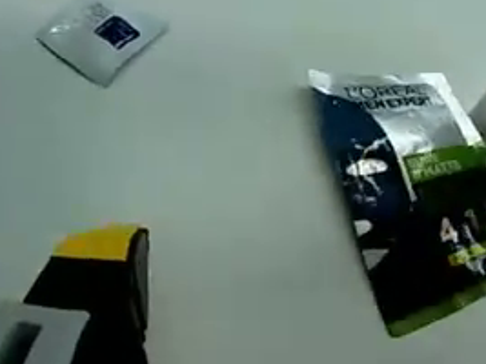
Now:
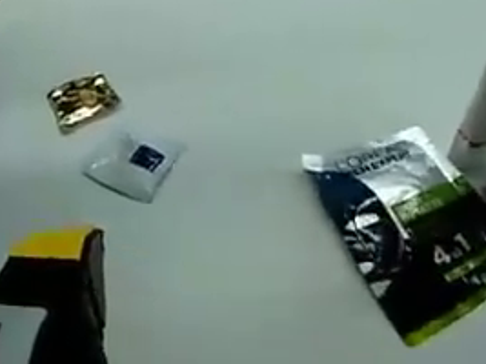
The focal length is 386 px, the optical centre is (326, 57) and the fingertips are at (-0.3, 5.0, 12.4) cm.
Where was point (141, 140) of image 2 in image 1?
[115, 11]
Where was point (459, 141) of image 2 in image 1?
out of view
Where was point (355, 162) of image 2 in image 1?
[369, 94]
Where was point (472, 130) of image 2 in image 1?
out of view
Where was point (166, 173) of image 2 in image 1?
[136, 55]
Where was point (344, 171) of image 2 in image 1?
[355, 101]
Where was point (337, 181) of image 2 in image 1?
[345, 110]
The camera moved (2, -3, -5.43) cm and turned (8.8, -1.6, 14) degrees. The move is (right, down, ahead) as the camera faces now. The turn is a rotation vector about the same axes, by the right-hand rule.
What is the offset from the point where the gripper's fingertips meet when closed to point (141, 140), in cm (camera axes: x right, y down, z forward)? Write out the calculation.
In image 1: (115, 11)
Lens distortion: too large to triangulate
Depth ≈ 28.1 cm
Right of the camera ≈ -14.9 cm
Down from the camera ≈ 6.7 cm
From the fingertips = (right, down, depth) - fingertips = (-14.9, 6.7, 28.1) - (-0.3, 5.0, 12.4) = (-14.6, 1.7, 15.7) cm
Between the fingers? no
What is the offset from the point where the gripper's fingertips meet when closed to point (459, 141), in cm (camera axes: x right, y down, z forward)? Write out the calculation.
In image 1: out of view, so can't triangulate
Depth ≈ 29.7 cm
Right of the camera ≈ 10.9 cm
Down from the camera ≈ 6.8 cm
From the fingertips = (right, down, depth) - fingertips = (10.9, 6.8, 29.7) - (-0.3, 5.0, 12.4) = (11.2, 1.8, 17.3) cm
Between the fingers? no
